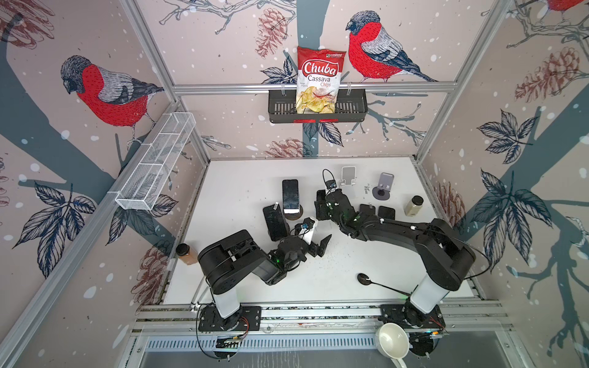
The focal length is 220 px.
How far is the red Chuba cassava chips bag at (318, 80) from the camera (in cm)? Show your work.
Real size ≈ 23.6 cm
Edges: (313, 112), (322, 48)
Size in the image = √((322 - 313)² + (112 - 48)²) = 65 px
Depth = focal length · real size / size in the image = 220 · 23.6 / 65 = 79.9 cm
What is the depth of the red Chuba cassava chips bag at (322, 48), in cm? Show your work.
Real size ≈ 18.1 cm
Edges: (298, 46), (345, 51)
Size in the image = √((345 - 298)² + (51 - 46)²) = 47 px
Depth = focal length · real size / size in the image = 220 · 18.1 / 47 = 84.7 cm
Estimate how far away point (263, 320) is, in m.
0.753
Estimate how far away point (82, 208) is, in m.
0.582
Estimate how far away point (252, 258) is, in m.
0.494
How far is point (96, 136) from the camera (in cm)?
62.7
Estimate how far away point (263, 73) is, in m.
0.933
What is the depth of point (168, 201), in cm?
94.5
